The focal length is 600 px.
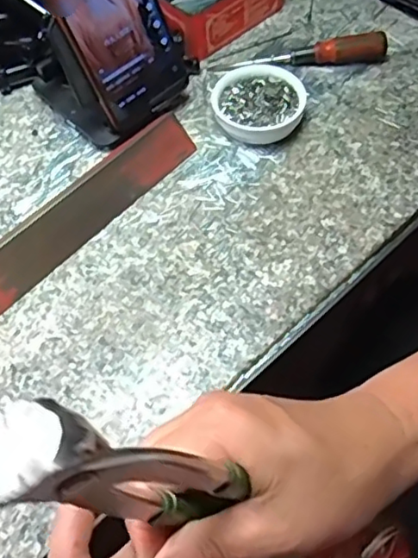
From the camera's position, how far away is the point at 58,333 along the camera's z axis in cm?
40.0

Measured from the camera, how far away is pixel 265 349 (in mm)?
386

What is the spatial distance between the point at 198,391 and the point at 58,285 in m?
0.125

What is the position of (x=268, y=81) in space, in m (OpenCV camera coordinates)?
(0.049, -0.163, 0.481)

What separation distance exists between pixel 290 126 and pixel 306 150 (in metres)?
0.023

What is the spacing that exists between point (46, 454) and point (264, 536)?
167 mm

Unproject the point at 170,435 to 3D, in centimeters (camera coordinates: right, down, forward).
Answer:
(-1.6, 6.4, 25.7)

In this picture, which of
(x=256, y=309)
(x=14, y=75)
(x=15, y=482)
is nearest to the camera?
(x=15, y=482)

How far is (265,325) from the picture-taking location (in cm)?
39.3

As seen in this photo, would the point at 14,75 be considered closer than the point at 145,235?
No

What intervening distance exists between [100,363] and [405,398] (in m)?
0.191

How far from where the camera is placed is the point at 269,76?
18.88 inches

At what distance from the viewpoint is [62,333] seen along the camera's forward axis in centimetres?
39.9

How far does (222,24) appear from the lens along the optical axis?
0.520 m

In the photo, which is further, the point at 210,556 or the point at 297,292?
the point at 297,292

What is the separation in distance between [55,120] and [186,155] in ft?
0.402

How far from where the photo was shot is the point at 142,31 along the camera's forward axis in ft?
1.453

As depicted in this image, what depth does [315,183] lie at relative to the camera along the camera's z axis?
1.478 feet

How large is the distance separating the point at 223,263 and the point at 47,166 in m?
0.170

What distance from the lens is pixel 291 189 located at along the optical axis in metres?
0.449

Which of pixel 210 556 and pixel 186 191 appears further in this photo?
pixel 186 191

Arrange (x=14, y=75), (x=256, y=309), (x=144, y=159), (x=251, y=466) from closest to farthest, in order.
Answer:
(x=251, y=466)
(x=256, y=309)
(x=144, y=159)
(x=14, y=75)

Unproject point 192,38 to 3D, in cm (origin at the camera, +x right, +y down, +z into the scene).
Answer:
(-1.4, -21.2, 51.1)
